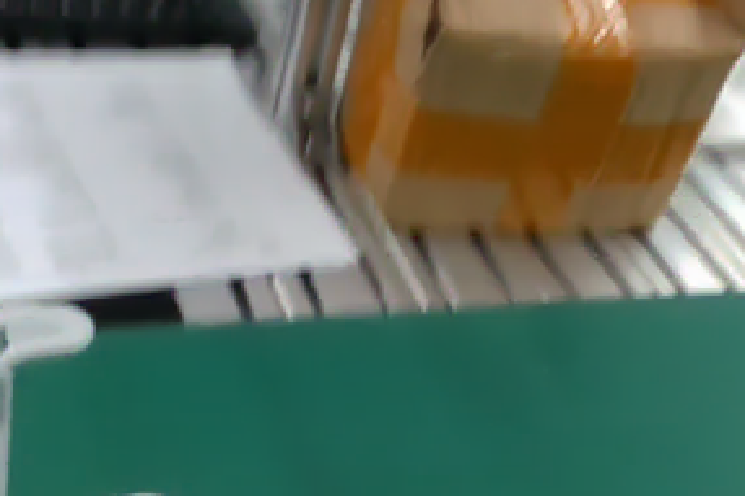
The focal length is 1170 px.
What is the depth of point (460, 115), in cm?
65.6
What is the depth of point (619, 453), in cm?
60.3
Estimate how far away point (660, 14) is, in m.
0.691
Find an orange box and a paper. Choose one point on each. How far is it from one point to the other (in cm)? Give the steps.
Orange box: pixel (567, 6), depth ≈ 65.9 cm
Paper: pixel (71, 177), depth ≈ 65.4 cm
Gap across the image ≈ 29.3 cm
Depth gap = 65.9 - 65.4 = 0.5 cm
Straight-line distance = √(gap across the image² + depth gap²) = √(29.3² + 0.5²) = 29.3 cm
